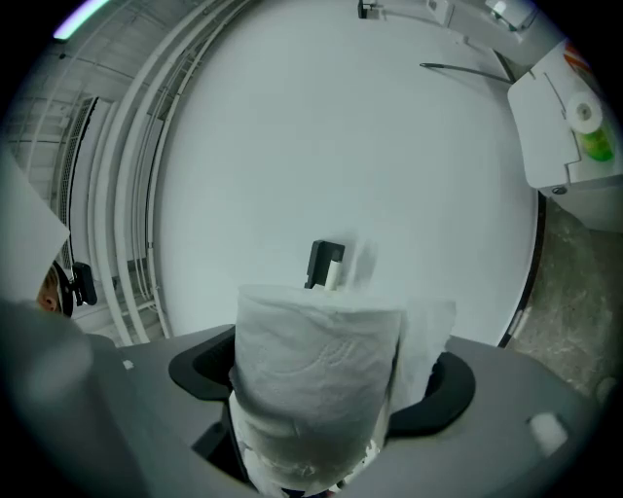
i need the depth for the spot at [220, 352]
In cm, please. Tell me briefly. Close to 5.0 centimeters.
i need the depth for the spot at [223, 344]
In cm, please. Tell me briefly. Close to 5.3 centimeters.
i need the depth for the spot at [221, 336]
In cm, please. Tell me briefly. Close to 5.6 centimeters.
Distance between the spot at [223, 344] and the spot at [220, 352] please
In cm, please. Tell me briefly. Looks like 0.4 centimeters.
